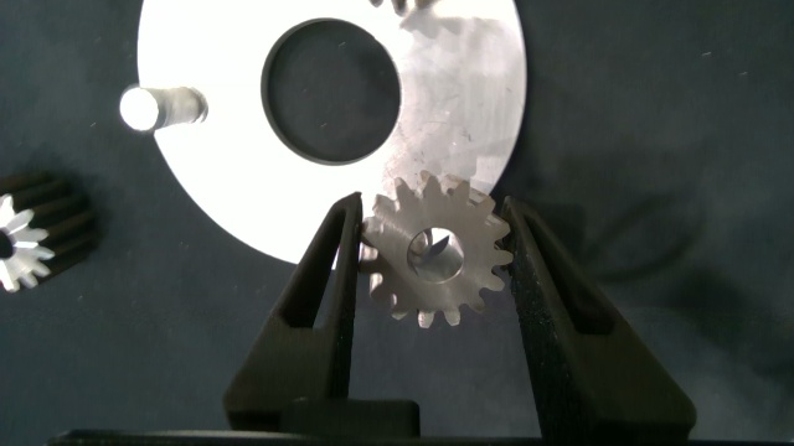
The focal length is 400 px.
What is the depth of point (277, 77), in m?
0.147
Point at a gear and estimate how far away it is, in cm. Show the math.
Pixel: (410, 243)
Opposite edges: (417, 311), (457, 179)
Span in pixels = sqrt((457 - 417)^2 + (311 - 179)^2) = 138 px
Actual span ≈ 3.8 cm
Distance = focal length * actual span / span in pixels = 400 * 3.8 / 138 = 11.0 cm
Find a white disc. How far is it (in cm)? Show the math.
Pixel: (266, 191)
Opposite edges: (155, 131), (517, 131)
Span in pixels = 517 - 155 = 362 px
Actual span ≈ 13.5 cm
Distance = focal length * actual span / span in pixels = 400 * 13.5 / 362 = 14.9 cm
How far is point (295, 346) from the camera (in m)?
0.072
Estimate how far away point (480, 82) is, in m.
0.140
